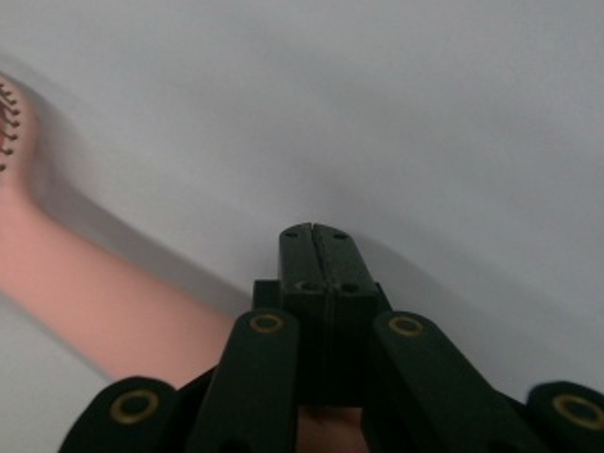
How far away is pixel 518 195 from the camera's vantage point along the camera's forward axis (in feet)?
0.408

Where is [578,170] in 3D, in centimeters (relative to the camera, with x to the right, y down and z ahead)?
(8.1, -1.6, 12.7)

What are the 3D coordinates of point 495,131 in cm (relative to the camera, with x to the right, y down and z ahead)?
(5.8, -2.9, 12.8)

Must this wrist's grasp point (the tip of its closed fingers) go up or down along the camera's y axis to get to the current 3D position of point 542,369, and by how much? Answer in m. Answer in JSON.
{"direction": "down", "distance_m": 0.032}

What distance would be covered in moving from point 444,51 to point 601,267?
0.078 metres

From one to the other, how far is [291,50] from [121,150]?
0.204 feet

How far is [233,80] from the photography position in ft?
0.419

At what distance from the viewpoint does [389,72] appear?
131mm

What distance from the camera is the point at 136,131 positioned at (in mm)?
125

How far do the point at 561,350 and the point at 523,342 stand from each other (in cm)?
1.0

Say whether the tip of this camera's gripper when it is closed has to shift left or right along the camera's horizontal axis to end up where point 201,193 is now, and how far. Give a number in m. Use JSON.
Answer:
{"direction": "left", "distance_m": 0.030}

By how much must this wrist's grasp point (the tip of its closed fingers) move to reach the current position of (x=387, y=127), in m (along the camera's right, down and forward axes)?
(0.026, -0.037, 0.014)

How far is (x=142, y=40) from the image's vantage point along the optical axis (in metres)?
0.129

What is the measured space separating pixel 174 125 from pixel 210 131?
0.012 meters

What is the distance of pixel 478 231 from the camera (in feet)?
0.398

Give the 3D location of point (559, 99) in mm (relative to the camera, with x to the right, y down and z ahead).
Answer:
(79, -39, 132)

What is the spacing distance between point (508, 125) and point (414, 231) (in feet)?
0.148

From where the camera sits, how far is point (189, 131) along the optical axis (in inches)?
4.90

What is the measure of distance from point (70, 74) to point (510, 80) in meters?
0.140

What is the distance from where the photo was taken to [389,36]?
0.439 feet

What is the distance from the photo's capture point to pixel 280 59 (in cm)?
13.0

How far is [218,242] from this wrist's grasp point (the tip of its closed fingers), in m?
0.025
